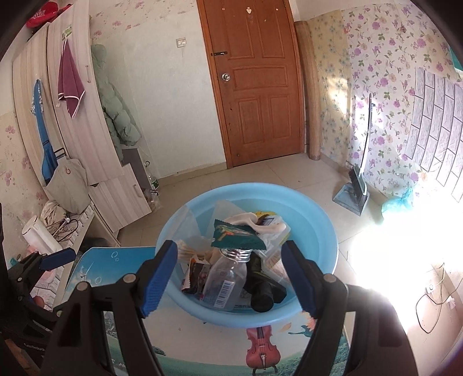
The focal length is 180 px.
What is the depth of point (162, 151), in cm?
151.9
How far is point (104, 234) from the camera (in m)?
0.965
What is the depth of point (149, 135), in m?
1.403
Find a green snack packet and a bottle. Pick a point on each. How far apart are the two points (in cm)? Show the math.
Green snack packet: at (237, 236), depth ≈ 16.8 cm
Bottle: at (228, 278), depth ≈ 16.2 cm
Difference in the image plane ≈ 4.3 cm
Depth difference = 16.8 - 16.2 = 0.6 cm
Total distance = √(difference in the image plane² + depth difference²) = √(4.3² + 0.6²) = 4.3 cm
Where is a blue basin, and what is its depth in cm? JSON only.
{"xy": [318, 228], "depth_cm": 23.4}
